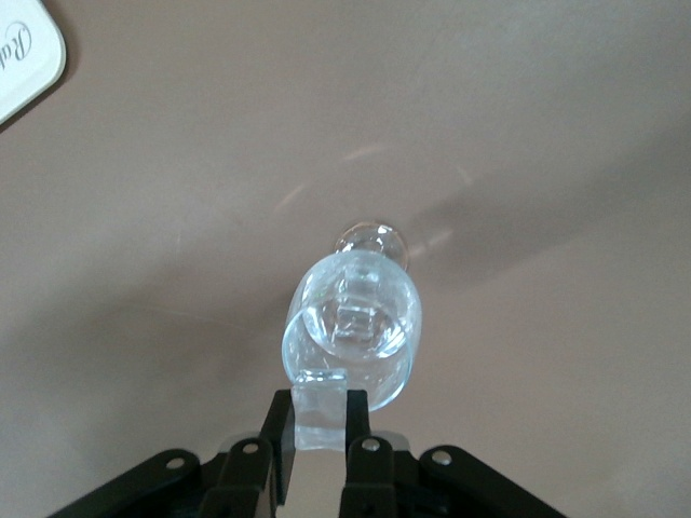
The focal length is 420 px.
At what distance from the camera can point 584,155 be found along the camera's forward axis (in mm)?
346

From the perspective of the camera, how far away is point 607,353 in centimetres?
38.3

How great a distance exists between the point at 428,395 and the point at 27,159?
0.468m

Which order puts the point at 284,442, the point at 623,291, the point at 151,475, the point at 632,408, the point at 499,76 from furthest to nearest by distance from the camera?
the point at 632,408 → the point at 623,291 → the point at 499,76 → the point at 284,442 → the point at 151,475

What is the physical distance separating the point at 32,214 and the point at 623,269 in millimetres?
576

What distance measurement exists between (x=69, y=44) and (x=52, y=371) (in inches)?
13.85

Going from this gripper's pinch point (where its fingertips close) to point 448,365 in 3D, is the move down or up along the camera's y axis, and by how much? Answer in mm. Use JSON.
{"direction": "down", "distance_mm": 43}

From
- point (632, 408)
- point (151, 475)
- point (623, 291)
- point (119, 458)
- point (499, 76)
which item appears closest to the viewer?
point (151, 475)

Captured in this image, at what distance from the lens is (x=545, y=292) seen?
0.378m

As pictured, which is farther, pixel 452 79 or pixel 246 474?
pixel 452 79

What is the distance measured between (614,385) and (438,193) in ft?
0.810

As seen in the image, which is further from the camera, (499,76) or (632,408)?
(632,408)

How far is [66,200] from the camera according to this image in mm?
421

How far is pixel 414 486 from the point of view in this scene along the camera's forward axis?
106 mm

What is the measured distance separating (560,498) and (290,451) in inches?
16.17

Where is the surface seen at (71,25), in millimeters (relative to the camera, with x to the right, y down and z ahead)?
(-252, -215, 377)

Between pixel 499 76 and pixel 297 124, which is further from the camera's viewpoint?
pixel 297 124

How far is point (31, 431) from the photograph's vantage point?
0.505m

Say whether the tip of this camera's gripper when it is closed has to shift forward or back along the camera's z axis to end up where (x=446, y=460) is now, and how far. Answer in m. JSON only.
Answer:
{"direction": "back", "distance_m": 0.058}

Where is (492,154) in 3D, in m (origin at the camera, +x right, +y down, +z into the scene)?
(0.124, -0.090, 0.356)

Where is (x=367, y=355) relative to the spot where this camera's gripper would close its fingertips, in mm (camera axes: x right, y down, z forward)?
(20, -17, 24)

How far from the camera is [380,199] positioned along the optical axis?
1.238 feet

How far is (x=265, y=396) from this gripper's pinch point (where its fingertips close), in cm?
30.4

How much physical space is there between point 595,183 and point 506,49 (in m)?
0.134

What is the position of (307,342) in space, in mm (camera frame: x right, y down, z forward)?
(-18, 36, 184)

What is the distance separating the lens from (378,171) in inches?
14.63

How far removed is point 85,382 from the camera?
0.475 metres
